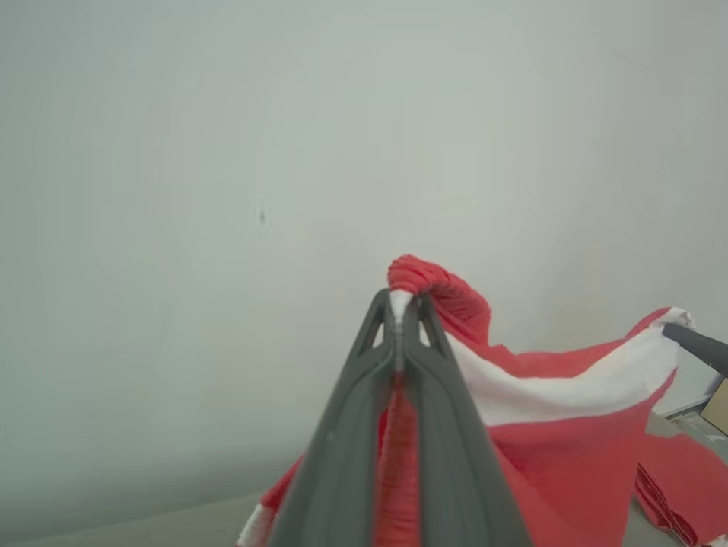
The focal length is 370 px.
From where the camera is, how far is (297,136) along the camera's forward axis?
368mm

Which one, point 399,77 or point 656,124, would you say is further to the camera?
point 656,124

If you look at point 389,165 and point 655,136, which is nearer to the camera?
point 389,165

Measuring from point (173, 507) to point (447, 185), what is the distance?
0.537 metres

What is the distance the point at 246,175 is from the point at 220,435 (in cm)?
31.4

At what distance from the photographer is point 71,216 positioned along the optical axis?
32.2cm

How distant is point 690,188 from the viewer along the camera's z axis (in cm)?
65.1

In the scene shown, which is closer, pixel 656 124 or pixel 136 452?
pixel 136 452

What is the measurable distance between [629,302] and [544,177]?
41.5 cm

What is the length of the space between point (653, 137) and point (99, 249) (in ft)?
2.517

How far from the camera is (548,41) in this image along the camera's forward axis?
16.76 inches

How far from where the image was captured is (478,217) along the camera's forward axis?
1.593 ft

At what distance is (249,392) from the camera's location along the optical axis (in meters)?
0.450

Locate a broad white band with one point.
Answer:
(568, 397)

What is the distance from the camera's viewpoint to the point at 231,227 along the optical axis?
37.4 centimetres

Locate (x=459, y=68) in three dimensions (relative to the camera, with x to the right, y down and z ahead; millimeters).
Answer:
(106, -225, 400)

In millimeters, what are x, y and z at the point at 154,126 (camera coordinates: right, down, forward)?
(-175, -123, 322)

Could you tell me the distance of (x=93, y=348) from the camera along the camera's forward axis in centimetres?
36.4
